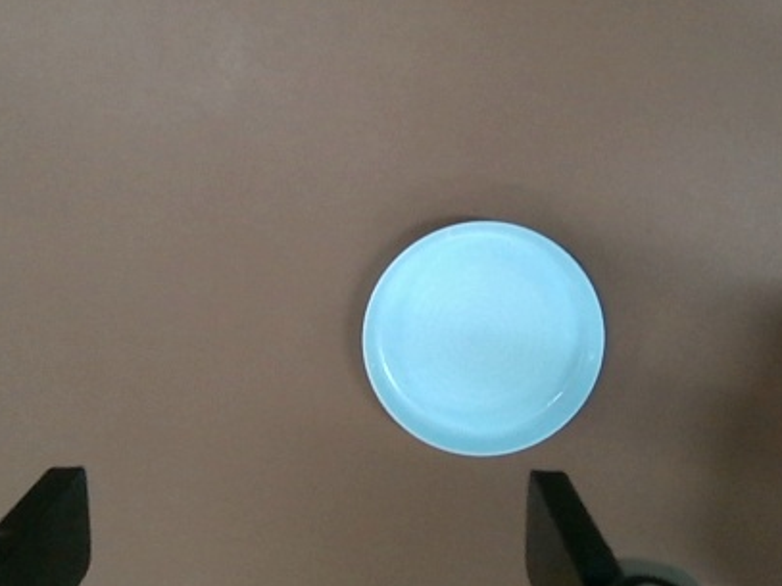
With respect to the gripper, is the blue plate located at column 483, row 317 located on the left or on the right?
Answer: Confirmed: right.
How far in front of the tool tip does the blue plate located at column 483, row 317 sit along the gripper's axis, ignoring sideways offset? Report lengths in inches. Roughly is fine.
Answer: Approx. 17 in.
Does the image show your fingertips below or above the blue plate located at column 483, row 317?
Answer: The fingertips appear below the blue plate located at column 483, row 317 in the image.
